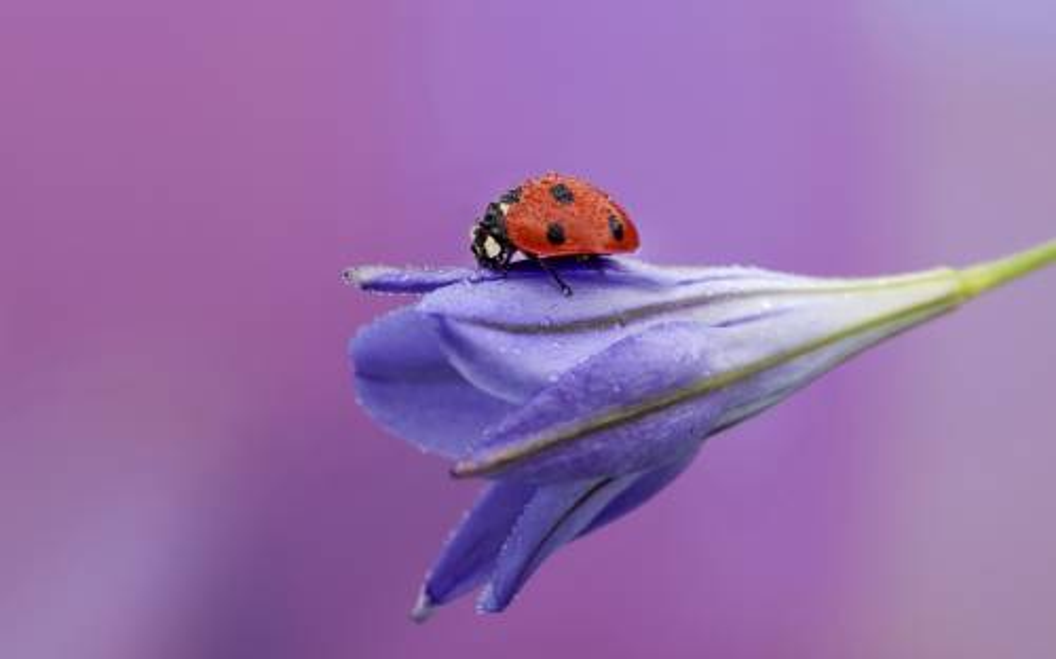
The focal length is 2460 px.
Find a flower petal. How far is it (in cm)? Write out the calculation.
Location: (695, 379)
Endpoints: (455, 472), (953, 281)
Size in pixels = sqrt((953 - 455)^2 + (472 - 281)^2) = 533 px
True size ≈ 2.4 cm
Distance from the camera = focal length * true size / size in pixels = 2460 * 2.4 / 533 = 11.1 cm
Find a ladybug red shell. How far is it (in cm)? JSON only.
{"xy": [552, 224], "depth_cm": 11.7}
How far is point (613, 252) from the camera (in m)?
0.117
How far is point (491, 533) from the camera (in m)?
0.115
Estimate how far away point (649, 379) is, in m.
0.110
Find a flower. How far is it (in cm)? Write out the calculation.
Location: (605, 381)
Endpoints: (383, 425), (1054, 254)
Size in pixels = sqrt((1054 - 383)^2 + (425 - 254)^2) = 692 px
True size ≈ 3.2 cm
Distance from the camera = focal length * true size / size in pixels = 2460 * 3.2 / 692 = 11.4 cm
